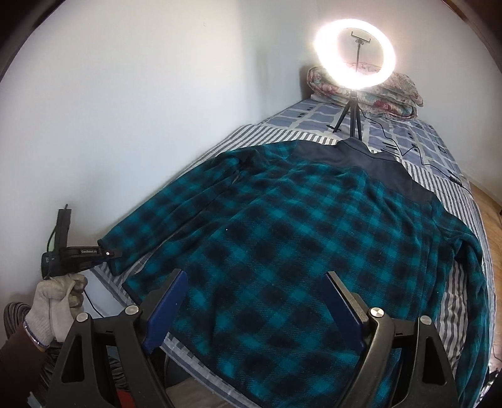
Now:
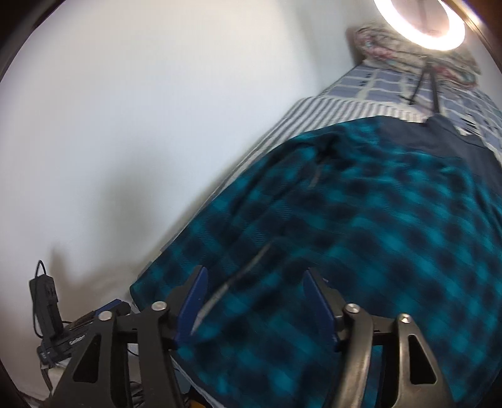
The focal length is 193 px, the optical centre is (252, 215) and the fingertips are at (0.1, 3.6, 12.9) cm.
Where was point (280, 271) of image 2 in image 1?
[202, 228]
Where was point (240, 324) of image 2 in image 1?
[172, 261]
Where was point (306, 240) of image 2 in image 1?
[221, 213]
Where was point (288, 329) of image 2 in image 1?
[203, 258]
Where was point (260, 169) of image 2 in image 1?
[198, 171]
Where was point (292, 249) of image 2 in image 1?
[211, 218]
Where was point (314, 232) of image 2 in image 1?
[227, 209]
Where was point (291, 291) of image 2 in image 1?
[206, 237]
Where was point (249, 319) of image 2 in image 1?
[178, 257]
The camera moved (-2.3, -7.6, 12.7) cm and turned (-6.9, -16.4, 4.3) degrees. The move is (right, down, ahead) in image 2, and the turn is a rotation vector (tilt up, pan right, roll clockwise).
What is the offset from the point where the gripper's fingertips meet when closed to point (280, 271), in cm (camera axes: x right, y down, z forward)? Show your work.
Match in image 1: (202, 228)
Lens distortion: small
With the camera's turn undone = (202, 228) rotated by (6.9, 16.4, -4.3) degrees = (259, 206)
Disparity in y = 206 − 271 = -65 px
Pixels from centre = 206 − 215 = -9 px
Depth = (focal length × move down − pixels from centre × move ahead) ÷ disparity = (193 × (-7.6) − (-9) × 12.7) ÷ (-65) = (-1466.8 − (-114.3)) ÷ (-65) = -1352.5 ÷ (-65) = 20.8 cm
Right of the camera ≈ 3.2 cm
Down from the camera ≈ 6.2 cm
From the fingertips = (right, down, depth) − fingertips = (3.2, 6.2, 20.8) − (0.1, 3.6, 12.9) = (3.1, 2.6, 7.9) cm
Would the fingertips close on that exact spot? no
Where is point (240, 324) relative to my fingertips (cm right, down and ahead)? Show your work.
Match in image 1: (172, 261)
Lens distortion: too large to triangulate
Depth ≈ 18.3 cm
Right of the camera ≈ -1.3 cm
Down from the camera ≈ 11.7 cm
From the fingertips = (right, down, depth) − fingertips = (-1.3, 11.7, 18.3) − (0.1, 3.6, 12.9) = (-1.4, 8.1, 5.4) cm
Would the fingertips close on that exact spot? no
